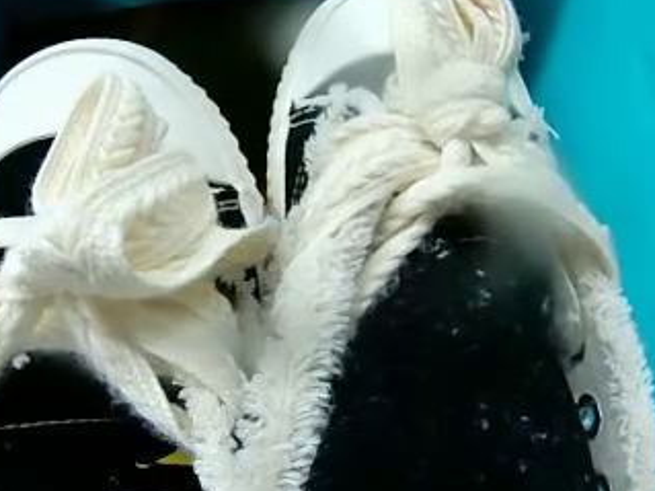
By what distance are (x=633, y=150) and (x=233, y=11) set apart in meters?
0.204

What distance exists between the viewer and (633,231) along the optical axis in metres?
0.134

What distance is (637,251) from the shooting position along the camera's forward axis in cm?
13.2

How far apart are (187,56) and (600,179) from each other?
204mm

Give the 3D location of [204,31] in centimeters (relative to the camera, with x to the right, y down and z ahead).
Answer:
(-6.3, -11.6, 20.6)

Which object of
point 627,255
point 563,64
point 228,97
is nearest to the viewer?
point 627,255

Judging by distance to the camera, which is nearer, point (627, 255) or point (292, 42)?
point (627, 255)

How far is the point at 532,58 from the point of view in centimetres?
18.1

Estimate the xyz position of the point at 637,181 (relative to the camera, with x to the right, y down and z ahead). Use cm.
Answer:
(11.7, -2.5, 13.0)

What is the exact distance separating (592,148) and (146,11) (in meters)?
0.232

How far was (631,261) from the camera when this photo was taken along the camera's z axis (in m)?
0.135

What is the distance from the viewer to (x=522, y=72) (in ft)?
0.625

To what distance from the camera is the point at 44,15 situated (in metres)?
0.178

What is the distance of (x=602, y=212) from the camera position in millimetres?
150

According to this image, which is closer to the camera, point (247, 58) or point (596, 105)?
point (596, 105)

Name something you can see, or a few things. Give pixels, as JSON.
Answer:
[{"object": "shoes", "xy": [452, 397]}]

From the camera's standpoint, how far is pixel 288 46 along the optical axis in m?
0.212

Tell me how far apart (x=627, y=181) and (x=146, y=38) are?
23.7 centimetres
